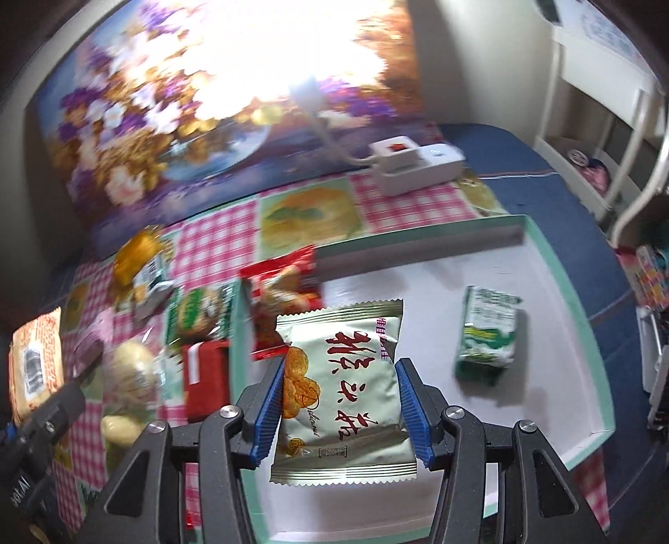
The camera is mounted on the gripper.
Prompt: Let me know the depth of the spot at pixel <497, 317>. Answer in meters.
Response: 0.165 m

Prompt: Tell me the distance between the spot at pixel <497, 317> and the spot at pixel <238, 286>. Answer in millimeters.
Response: 210 mm

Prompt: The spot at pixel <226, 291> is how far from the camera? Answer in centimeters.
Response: 23.8 cm

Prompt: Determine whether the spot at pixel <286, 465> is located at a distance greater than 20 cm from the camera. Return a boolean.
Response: false

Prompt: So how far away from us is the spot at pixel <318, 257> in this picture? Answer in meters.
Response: 0.220 m

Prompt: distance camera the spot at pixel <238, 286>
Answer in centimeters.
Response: 20.9 cm

